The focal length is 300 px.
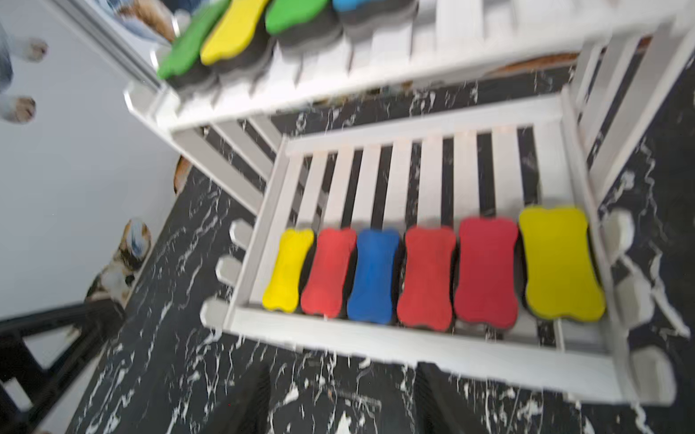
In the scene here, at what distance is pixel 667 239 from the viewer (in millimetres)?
299

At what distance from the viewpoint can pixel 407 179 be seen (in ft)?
0.923

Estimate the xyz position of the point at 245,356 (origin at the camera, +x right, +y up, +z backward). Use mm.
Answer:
(-141, -179, -417)

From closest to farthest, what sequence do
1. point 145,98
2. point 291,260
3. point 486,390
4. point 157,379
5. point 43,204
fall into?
point 145,98 < point 291,260 < point 486,390 < point 157,379 < point 43,204

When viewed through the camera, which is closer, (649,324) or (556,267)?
(556,267)

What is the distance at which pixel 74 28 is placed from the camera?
1.784 feet

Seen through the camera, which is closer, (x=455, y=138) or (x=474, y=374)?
(x=474, y=374)

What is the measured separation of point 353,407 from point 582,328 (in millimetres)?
246

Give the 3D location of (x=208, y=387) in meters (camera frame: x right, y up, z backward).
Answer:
(-0.192, -0.220, -0.417)

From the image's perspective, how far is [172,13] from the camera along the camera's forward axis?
1.745ft

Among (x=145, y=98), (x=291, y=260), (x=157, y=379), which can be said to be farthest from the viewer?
(x=157, y=379)

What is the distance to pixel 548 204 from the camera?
0.726 ft

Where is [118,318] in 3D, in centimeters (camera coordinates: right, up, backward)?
(-16.1, -6.6, -20.9)

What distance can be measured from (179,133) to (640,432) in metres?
0.435

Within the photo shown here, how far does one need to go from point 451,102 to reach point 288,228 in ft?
1.117

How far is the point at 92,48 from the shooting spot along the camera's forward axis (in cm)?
57.4

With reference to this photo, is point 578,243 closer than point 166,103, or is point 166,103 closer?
point 578,243

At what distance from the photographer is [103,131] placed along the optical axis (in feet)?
1.956

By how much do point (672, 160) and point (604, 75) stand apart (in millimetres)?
247

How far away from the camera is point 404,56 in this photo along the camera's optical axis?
141mm

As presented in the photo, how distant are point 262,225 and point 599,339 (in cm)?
27.1

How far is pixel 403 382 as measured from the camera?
1.083ft

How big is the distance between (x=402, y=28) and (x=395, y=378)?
31.6 cm
